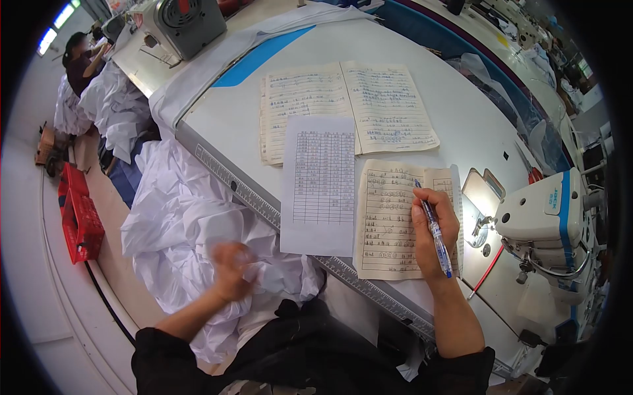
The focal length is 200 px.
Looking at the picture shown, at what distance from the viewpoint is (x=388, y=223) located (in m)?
0.27

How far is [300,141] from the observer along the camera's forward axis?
29.0 centimetres

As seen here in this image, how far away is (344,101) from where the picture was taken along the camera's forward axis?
11.68 inches

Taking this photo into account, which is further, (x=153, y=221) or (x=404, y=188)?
(x=153, y=221)

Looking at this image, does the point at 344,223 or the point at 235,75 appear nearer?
the point at 344,223

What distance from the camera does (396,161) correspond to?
0.28 m

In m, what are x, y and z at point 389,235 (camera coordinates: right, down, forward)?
(0.112, 0.045, 0.264)

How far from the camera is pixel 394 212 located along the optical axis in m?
0.27

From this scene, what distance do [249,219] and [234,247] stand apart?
105 millimetres

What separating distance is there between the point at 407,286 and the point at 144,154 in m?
0.96

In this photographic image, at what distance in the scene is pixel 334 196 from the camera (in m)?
0.28

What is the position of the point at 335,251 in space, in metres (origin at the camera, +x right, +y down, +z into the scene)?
(0.037, 0.068, 0.276)

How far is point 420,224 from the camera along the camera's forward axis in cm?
22.6

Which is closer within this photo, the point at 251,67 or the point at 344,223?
the point at 344,223

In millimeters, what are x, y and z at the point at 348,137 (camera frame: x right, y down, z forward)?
(58, -98, 288)

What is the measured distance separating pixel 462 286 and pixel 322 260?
243 millimetres

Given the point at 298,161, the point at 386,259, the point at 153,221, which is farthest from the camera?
the point at 153,221

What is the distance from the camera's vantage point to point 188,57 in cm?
35.6

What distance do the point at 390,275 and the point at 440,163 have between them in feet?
0.67

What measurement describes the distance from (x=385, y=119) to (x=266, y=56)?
27.4 cm

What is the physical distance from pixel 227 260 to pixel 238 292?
0.226ft

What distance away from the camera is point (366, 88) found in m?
0.30

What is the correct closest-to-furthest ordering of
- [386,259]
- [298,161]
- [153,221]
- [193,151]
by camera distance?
[386,259], [298,161], [193,151], [153,221]
